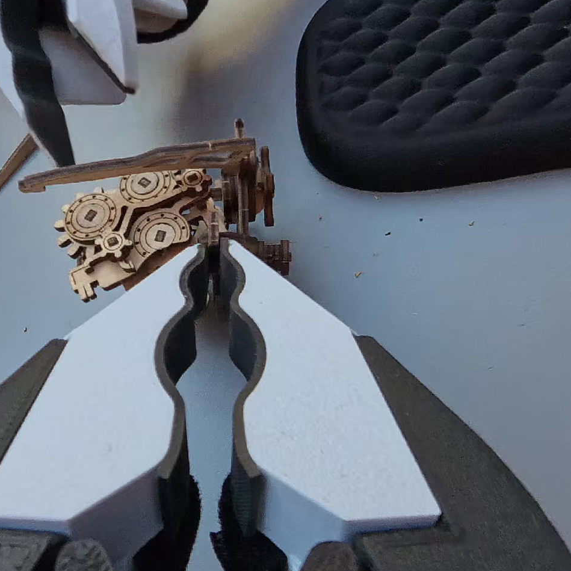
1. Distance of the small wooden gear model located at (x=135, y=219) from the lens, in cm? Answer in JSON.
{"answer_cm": 15}
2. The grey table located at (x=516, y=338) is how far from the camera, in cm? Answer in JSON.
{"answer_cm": 18}
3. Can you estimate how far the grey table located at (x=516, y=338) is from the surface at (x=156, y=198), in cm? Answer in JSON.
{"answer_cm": 13}
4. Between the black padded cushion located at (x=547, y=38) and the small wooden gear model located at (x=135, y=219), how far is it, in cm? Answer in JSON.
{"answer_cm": 18}
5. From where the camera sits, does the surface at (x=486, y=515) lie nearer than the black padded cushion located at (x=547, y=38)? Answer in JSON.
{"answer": true}
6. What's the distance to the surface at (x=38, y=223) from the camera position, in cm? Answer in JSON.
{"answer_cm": 26}
